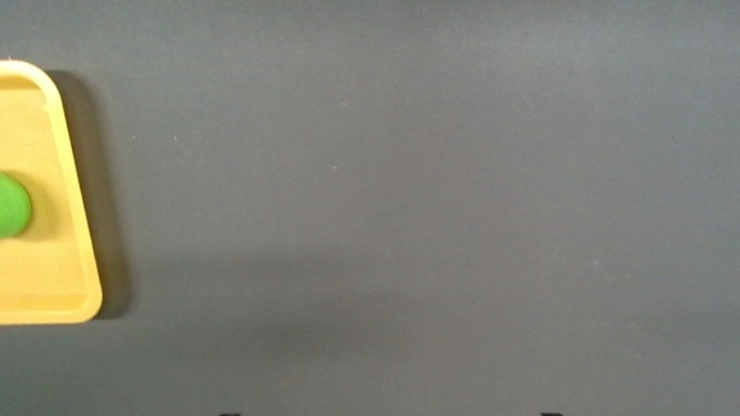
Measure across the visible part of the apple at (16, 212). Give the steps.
Actual size ≈ 5.6 cm
Endpoints: (16, 180), (16, 235)
Size in pixels = 235 - 180 = 55 px
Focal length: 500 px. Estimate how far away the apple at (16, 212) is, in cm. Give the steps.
Distance from the camera = focal length * actual size / size in pixels = 500 * 5.6 / 55 = 50.9 cm
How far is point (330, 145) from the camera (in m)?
0.499
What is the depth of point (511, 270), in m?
0.529
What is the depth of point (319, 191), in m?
0.511
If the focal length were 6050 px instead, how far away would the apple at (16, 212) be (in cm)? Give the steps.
Distance from the camera = focal length * actual size / size in pixels = 6050 * 5.6 / 55 = 616.0 cm
